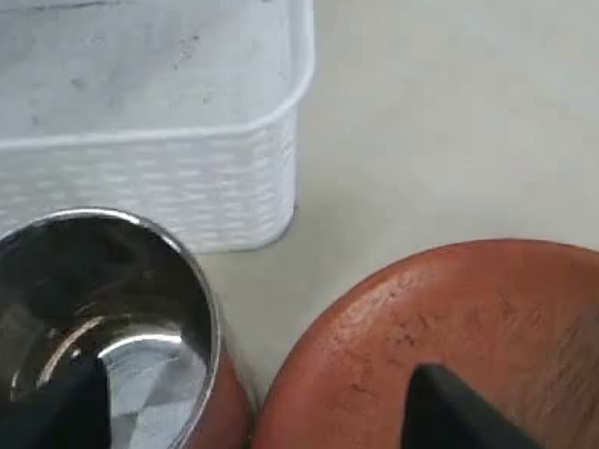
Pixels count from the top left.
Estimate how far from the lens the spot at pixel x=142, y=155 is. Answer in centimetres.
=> around 17.8cm
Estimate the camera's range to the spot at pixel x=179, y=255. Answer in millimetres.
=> around 163mm
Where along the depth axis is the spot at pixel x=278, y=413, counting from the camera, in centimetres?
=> around 20.8cm
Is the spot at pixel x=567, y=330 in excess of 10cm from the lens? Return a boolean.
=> true
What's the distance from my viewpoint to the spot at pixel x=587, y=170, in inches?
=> around 10.1in
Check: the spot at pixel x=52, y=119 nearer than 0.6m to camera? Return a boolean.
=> true
